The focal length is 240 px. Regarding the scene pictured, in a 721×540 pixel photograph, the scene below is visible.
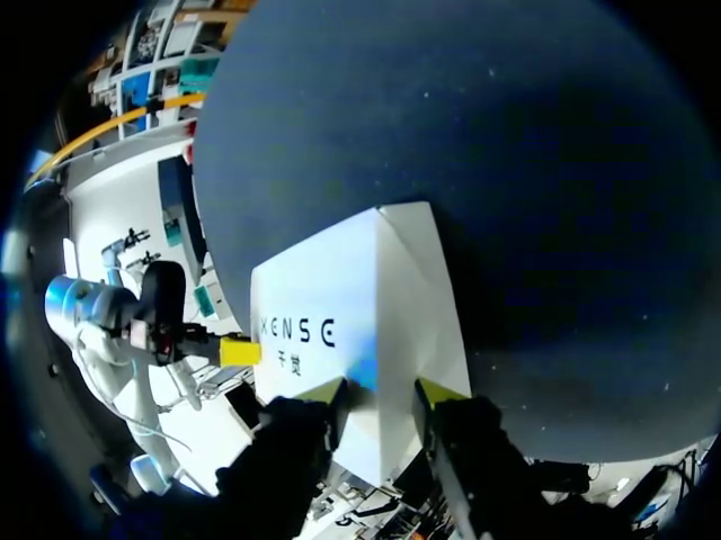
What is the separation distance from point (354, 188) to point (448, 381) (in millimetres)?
141

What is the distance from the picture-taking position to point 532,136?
0.074 meters

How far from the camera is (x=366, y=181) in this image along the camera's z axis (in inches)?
5.73

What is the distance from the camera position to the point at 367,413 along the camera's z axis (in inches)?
4.01

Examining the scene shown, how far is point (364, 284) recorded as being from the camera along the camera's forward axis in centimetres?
10.5

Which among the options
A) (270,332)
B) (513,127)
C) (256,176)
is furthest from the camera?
(256,176)

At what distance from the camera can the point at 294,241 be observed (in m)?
0.231

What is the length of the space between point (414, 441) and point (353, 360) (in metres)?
0.059

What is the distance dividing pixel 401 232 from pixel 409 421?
0.310ft

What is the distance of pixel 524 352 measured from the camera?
4.66 inches

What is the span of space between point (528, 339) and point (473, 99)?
0.133 meters

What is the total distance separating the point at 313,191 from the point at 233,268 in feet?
1.180

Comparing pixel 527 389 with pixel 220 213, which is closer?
pixel 527 389

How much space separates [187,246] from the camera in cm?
117.0

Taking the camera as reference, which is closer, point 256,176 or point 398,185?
point 398,185

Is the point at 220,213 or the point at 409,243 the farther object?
the point at 220,213

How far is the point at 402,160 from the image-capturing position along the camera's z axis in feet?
0.403

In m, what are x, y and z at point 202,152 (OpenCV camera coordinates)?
(-0.436, -0.340, 0.391)

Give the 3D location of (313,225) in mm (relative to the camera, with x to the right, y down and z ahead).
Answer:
(-56, -56, 199)

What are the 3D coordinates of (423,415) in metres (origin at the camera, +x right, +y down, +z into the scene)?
(0.019, 0.053, 0.087)

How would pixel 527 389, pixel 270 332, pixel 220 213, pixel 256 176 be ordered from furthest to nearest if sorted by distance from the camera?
1. pixel 220 213
2. pixel 256 176
3. pixel 270 332
4. pixel 527 389

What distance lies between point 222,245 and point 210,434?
328.1 centimetres

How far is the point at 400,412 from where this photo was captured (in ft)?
0.341
